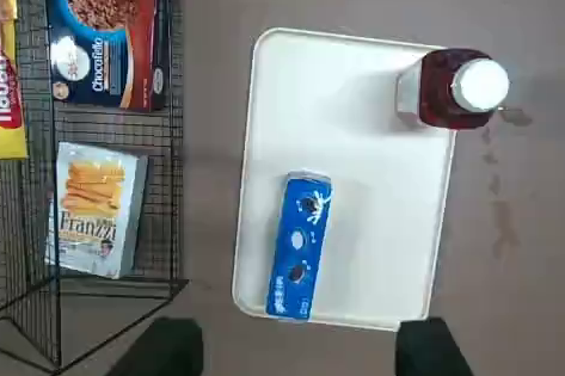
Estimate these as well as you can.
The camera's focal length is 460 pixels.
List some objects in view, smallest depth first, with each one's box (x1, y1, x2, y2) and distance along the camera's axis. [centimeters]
- dark red bottle: [397, 49, 509, 129]; 37.4 cm
- blue cookie package: [266, 172, 332, 320]; 55.0 cm
- white tray: [233, 29, 455, 329]; 59.3 cm

